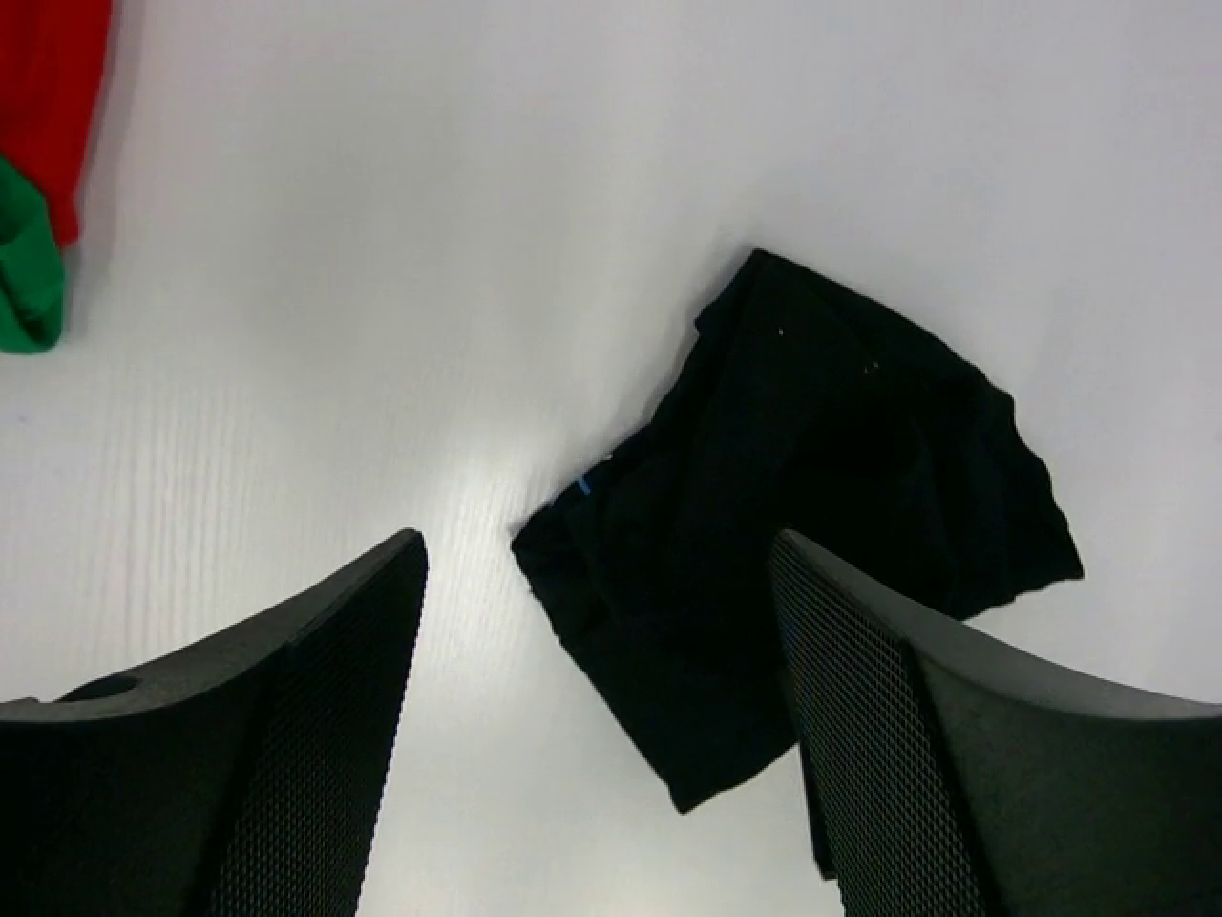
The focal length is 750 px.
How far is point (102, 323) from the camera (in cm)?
31.7
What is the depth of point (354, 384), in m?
0.341
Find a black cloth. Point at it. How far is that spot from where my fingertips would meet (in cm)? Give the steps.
Where the fingertips would meet: pixel (595, 554), depth ≈ 14.9 cm
Black cloth: pixel (816, 415), depth ≈ 33.8 cm
Forward = object depth - fingertip depth = 33.8 - 14.9 = 18.9 cm
Right of the fingertips ≈ 9.5 cm
Down from the fingertips ≈ -3.9 cm
Distance = √(forward² + right² + down²) = √(18.9² + 9.5² + (-3.9)²) = 21.5 cm
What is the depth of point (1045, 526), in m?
0.400
